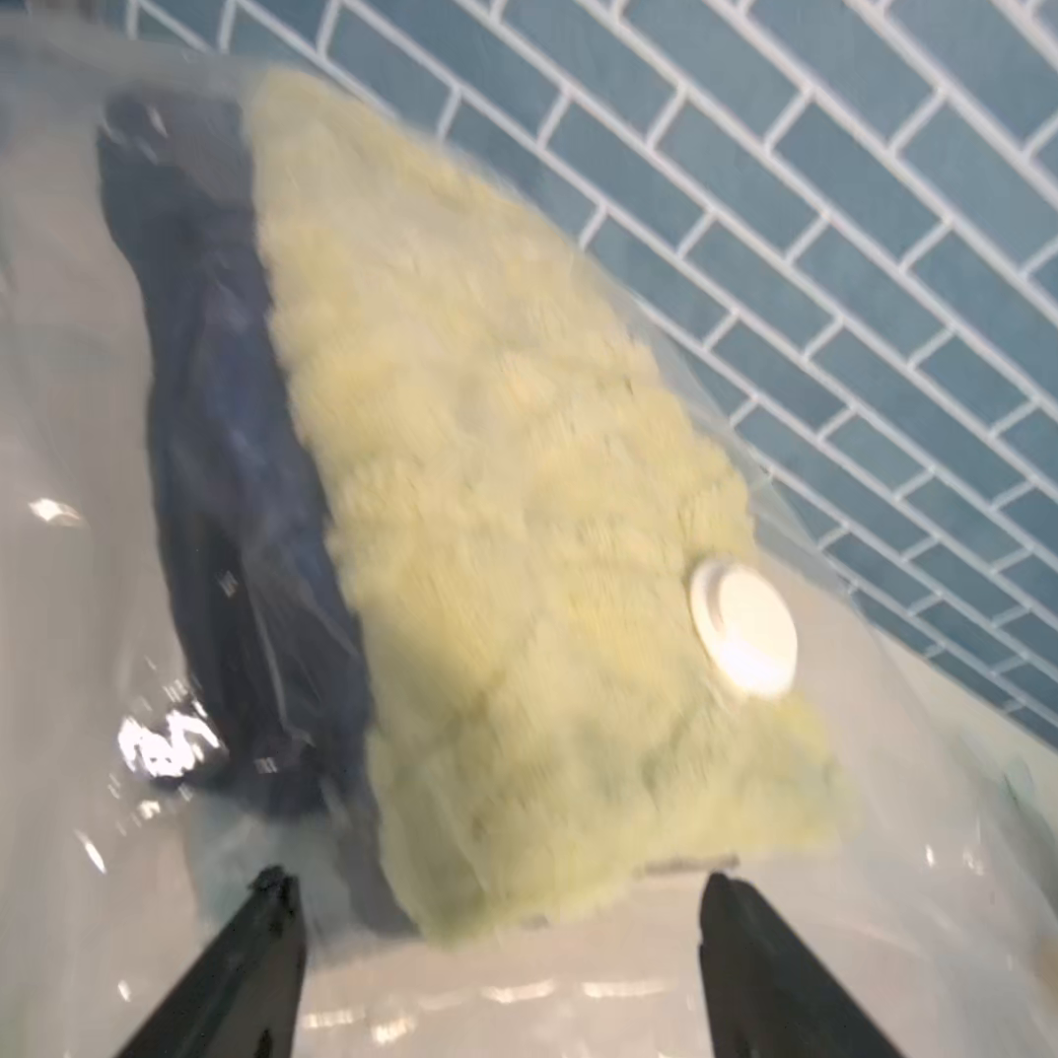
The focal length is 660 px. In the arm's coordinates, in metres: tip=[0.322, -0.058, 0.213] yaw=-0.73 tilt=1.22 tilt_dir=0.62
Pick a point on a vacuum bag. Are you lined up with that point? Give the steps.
Vacuum bag: at (346, 525)
Going straight down, the gripper lands at: (191, 1015)
Error right in the picture ≈ -0.018 m, after correcting for the viewing angle (in raw pixels, the point is right of the landing spot)
Error up in the picture ≈ 0.090 m
Picture right, in the arm's axes = (cos(yaw), sin(yaw)) = (cos(-0.73), sin(-0.73)) = (0.745, -0.667)
Picture up, in the arm's axes = (-sin(yaw), cos(yaw)) = (0.667, 0.745)
Move = error right * picture right + error up * picture up = -0.018 * (0.745, -0.667) + 0.090 * (0.667, 0.745) = (0.047, 0.079) m
New position = tip + move = (0.322, -0.058) + (0.047, 0.079) = (0.369, 0.021) m
Length of the move = sqrt(0.047^2 + 0.079^2) = 0.092 m
Lined up (within 0.02 m)? 0.092 >= 0.02, so no
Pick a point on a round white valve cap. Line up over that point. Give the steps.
Round white valve cap: at (740, 614)
Going straight down, the gripper lands at: (191, 1015)
Error right in the picture ≈ 0.128 m
Error up in the picture ≈ 0.105 m
Picture right, in the arm's axes = (cos(yaw), sin(yaw)) = (cos(-0.73), sin(-0.73)) = (0.745, -0.667)
Picture up, in the arm's axes = (-sin(yaw), cos(yaw)) = (0.667, 0.745)
Move = error right * picture right + error up * picture up = 0.128 * (0.745, -0.667) + 0.105 * (0.667, 0.745) = (0.165, -0.007) m
New position = tip + move = (0.322, -0.058) + (0.165, -0.007) = (0.487, -0.065) m
Length of the move = sqrt(0.165^2 + (-0.007)^2) = 0.165 m
Lined up to begin with (within 0.02 m)? 0.165 >= 0.02, so no
